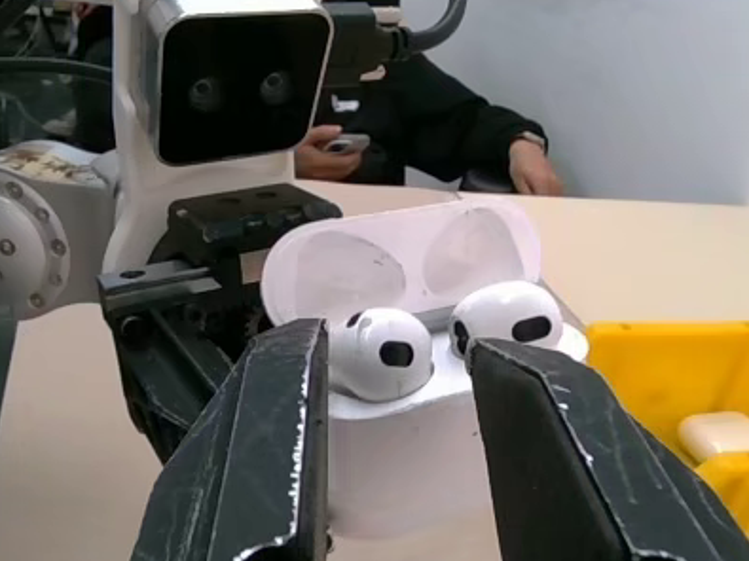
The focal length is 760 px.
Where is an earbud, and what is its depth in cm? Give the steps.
Position in the image: (382, 361)
Edge pixels: (381, 307), (381, 400)
Span in pixels = 400 − 307 = 93 px
Physical span ≈ 1.5 cm
Depth = focal length × physical span ÷ span in pixels = 760 × 1.5 ÷ 93 = 12.3 cm
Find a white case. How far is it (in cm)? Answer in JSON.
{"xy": [406, 457], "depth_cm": 12.4}
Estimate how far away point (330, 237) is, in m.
0.129
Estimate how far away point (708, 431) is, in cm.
41.5
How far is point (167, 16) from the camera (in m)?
0.155
